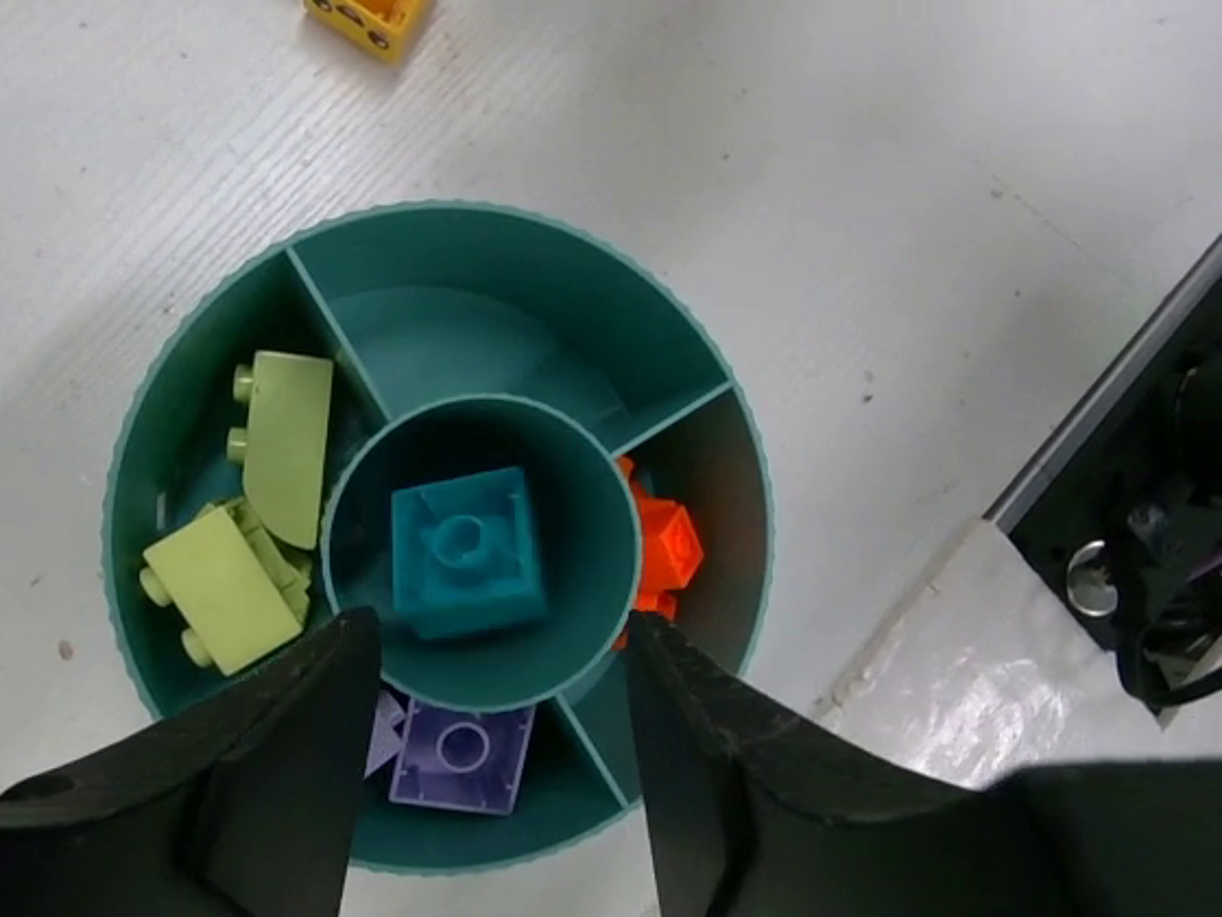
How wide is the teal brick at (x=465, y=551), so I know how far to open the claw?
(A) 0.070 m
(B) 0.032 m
B
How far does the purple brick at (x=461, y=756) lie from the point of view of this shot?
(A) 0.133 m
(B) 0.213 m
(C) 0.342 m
B
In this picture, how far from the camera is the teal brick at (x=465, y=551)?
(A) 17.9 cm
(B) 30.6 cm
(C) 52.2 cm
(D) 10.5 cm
A
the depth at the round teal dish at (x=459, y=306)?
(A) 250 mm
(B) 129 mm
A
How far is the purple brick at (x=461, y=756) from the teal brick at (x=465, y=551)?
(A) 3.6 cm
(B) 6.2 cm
B
